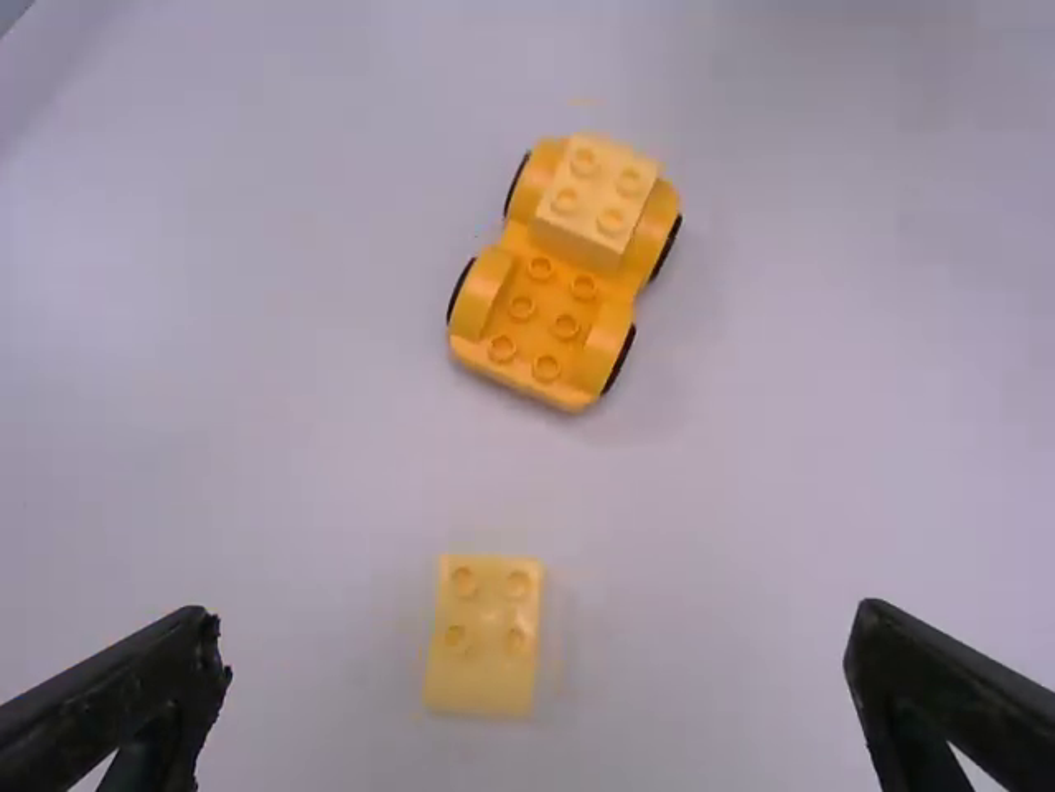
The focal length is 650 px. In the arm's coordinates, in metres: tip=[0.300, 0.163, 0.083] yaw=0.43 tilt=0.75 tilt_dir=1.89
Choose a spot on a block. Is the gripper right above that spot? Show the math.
Block: at (488, 594)
Going straight down, the gripper lands at: (500, 619)
Error right in the image ≈ -0.003 m
Error up in the image ≈ 0.007 m
Image right, in the arm's axes = (cos(yaw), sin(yaw)) = (cos(0.43), sin(0.43)) = (0.909, 0.417)
Image up, in the arm's axes = (-sin(yaw), cos(yaw)) = (-0.417, 0.909)
Move = error right · image right + error up · image up = -0.003 · (0.909, 0.417) + 0.007 · (-0.417, 0.909) = (-0.006, 0.005) m
Goal = tip + move = (0.300, 0.163) + (-0.006, 0.005) = (0.294, 0.168) m
Length of the move = √((-0.006)² + 0.005²) = 0.008 m
Lined up (within 0.02 m)? 0.008 < 0.02, so yes
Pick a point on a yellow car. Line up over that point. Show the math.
Yellow car: at (539, 312)
Going straight down, the gripper lands at: (500, 619)
Error right in the image ≈ 0.013 m
Error up in the image ≈ 0.098 m
Image right, in the arm's axes = (cos(yaw), sin(yaw)) = (cos(0.43), sin(0.43)) = (0.909, 0.417)
Image up, in the arm's axes = (-sin(yaw), cos(yaw)) = (-0.417, 0.909)
Move = error right · image right + error up · image up = 0.013 · (0.909, 0.417) + 0.098 · (-0.417, 0.909) = (-0.029, 0.095) m
Goal = tip + move = (0.300, 0.163) + (-0.029, 0.095) = (0.271, 0.258) m
Length of the move = √((-0.029)² + 0.095²) = 0.099 m
Lined up already (within 0.02 m)? 0.099 ≥ 0.02, so no
